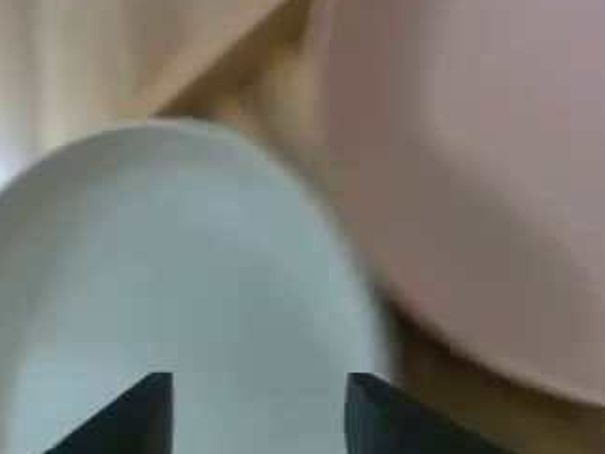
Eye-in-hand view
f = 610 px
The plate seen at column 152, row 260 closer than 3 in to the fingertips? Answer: No
